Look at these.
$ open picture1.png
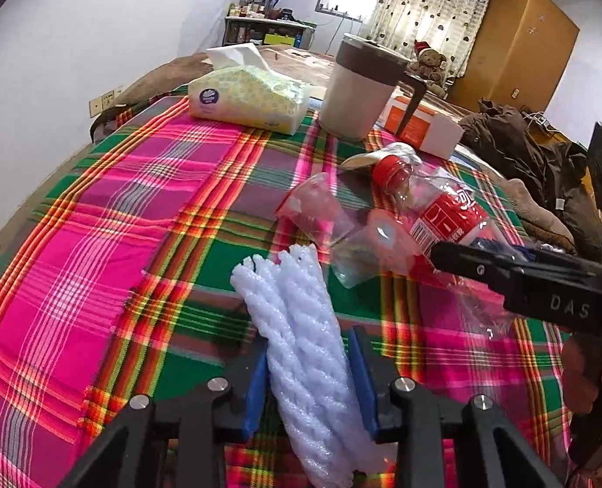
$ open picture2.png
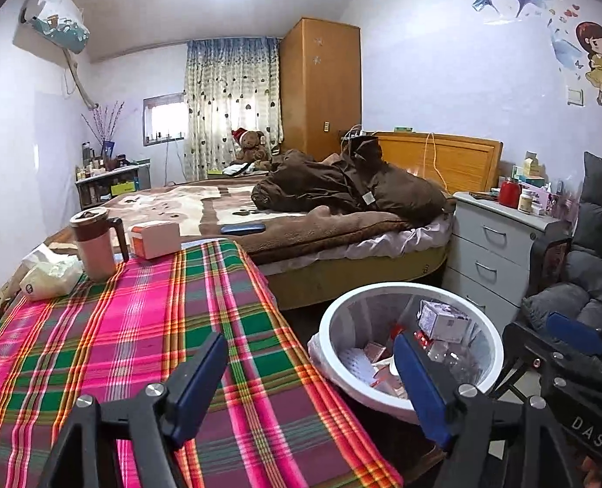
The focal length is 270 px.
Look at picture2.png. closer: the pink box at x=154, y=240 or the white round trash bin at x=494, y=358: The white round trash bin.
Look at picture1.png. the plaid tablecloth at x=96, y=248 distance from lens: 0.133 m.
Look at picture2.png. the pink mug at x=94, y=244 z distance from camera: 0.395 m.
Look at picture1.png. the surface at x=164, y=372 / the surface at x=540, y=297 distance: 0.166 m.
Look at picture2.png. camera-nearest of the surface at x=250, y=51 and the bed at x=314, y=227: The bed at x=314, y=227.
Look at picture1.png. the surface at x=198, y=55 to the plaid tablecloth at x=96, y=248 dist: 0.746 m.
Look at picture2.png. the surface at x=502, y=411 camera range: 0.053 m.
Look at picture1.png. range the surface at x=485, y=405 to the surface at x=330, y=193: 0.142 m.
